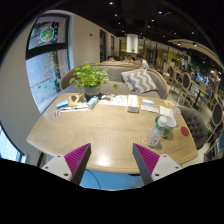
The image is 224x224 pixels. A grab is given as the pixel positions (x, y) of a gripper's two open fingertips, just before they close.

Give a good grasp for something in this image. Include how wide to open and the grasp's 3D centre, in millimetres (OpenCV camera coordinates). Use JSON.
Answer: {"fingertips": [[154, 122], [166, 129]], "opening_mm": 64, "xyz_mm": [201, 59, 322]}

